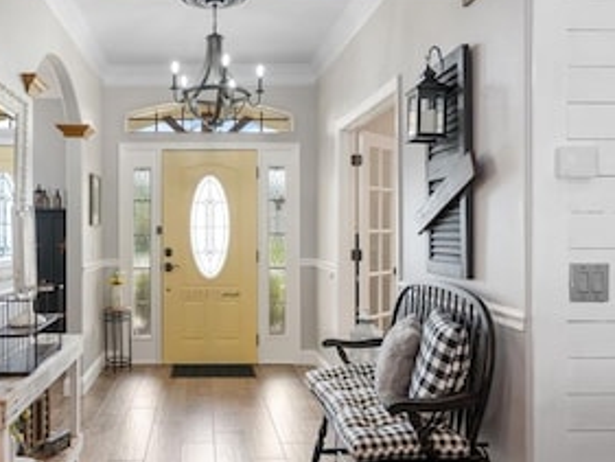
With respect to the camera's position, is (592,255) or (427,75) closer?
(592,255)

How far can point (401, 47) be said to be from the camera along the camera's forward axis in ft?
13.4

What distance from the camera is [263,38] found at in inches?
231

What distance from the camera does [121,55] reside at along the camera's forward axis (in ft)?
20.5

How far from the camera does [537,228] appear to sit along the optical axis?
252 centimetres

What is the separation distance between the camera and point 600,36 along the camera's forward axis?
8.36ft

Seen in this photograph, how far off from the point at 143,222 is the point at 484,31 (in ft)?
14.5

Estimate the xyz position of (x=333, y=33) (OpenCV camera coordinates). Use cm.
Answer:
(18, -151, 569)

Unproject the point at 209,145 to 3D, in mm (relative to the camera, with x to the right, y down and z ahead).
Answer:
(-934, -794, 6724)

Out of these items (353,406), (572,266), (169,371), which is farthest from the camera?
(169,371)

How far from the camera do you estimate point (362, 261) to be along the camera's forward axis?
5747mm

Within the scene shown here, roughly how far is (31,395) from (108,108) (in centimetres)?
434

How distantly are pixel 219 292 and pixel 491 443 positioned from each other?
13.7 ft

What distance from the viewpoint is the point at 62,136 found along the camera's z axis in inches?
230

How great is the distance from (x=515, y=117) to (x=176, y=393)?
147 inches

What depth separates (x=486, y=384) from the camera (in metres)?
2.72

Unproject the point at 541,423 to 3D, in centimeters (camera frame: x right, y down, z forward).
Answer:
(75, 63, 253)

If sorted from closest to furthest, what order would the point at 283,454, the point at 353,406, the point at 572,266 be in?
the point at 572,266, the point at 353,406, the point at 283,454

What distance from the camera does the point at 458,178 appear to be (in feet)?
9.98

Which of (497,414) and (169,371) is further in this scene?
(169,371)

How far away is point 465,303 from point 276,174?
13.4ft

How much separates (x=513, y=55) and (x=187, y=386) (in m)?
3.98

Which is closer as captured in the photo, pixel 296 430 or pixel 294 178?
pixel 296 430
